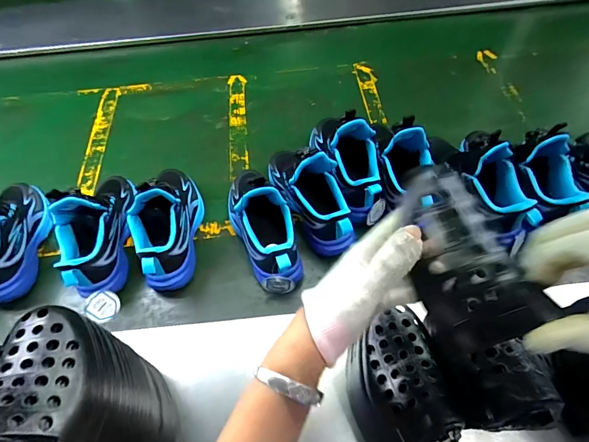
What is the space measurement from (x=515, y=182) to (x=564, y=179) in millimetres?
87

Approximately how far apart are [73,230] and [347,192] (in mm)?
446

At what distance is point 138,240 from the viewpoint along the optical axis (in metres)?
0.546

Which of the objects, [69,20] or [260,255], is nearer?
[260,255]

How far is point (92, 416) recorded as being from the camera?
317mm

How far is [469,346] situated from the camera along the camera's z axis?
249 mm

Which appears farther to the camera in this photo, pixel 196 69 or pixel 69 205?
pixel 196 69

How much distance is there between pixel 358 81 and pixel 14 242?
0.788 m

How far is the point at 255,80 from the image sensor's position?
2.994ft

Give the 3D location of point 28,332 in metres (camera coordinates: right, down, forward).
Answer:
(-0.244, 0.103, 0.327)

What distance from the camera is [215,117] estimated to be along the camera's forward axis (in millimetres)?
831

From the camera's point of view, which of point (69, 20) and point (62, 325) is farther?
point (69, 20)

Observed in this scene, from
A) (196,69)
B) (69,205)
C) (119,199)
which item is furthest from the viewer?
(196,69)

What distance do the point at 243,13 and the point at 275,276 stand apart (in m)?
1.402

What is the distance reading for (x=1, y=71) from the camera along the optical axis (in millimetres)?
1004

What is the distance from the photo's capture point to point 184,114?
2.765 ft

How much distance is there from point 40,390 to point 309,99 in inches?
29.26

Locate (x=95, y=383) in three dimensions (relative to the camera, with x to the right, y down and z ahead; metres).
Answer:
(-0.184, 0.150, 0.330)

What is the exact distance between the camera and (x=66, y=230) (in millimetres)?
557

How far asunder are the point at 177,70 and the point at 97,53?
0.263 m

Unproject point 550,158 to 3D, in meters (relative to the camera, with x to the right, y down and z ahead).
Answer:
(0.437, -0.106, 0.631)

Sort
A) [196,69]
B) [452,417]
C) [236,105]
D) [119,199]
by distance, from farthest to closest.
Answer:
[196,69], [236,105], [119,199], [452,417]

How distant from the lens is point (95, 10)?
4.153 feet
